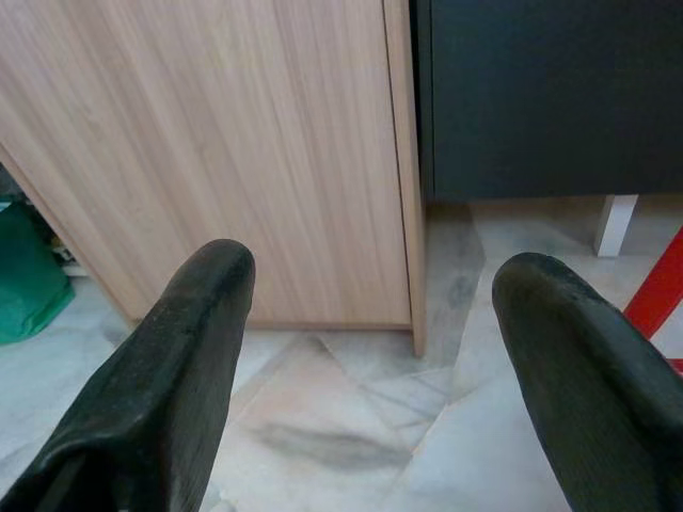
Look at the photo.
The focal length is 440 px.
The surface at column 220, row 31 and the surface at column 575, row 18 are 43.5 centimetres apart.
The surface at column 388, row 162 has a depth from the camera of 52.6 centimetres.
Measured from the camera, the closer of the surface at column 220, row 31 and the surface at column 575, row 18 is the surface at column 220, row 31.
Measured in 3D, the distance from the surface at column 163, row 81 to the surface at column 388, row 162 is 28.4 centimetres.
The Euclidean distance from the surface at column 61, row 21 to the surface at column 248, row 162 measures 25.1 centimetres.
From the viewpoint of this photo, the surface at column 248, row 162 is 55.9 centimetres away.
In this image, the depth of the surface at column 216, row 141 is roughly 54.6 centimetres.
